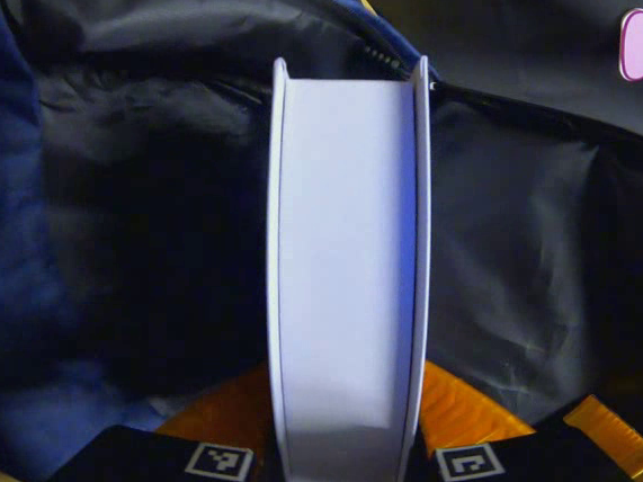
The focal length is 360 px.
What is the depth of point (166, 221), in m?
0.158
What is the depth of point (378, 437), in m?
0.088
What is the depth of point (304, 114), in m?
0.093
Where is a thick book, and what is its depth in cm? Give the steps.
Location: (347, 250)
Opposite edges: (268, 301), (426, 301)
Size in pixels = 426 - 268 = 158 px
Real size ≈ 4.2 cm
Distance = focal length · real size / size in pixels = 360 · 4.2 / 158 = 9.6 cm
